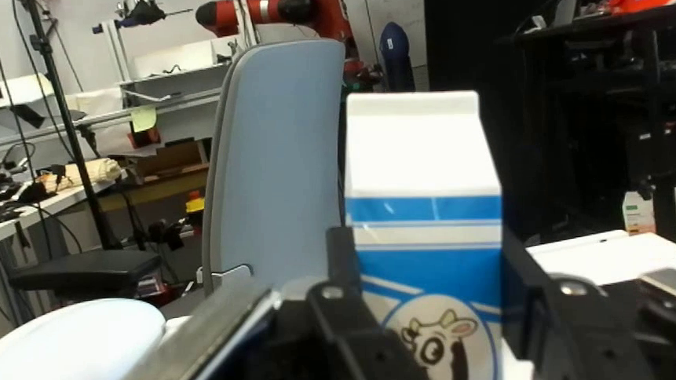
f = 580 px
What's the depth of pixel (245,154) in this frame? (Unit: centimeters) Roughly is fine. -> Maybe 82 centimeters.
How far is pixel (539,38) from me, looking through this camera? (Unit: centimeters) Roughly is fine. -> About 146 centimeters.
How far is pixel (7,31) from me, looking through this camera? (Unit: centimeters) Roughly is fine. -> Close to 236 centimeters.
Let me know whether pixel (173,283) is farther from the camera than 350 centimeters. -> No.
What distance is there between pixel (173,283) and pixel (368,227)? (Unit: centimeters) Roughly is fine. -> About 165 centimeters apart.
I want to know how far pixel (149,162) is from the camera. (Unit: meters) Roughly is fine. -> Close to 1.86 meters.
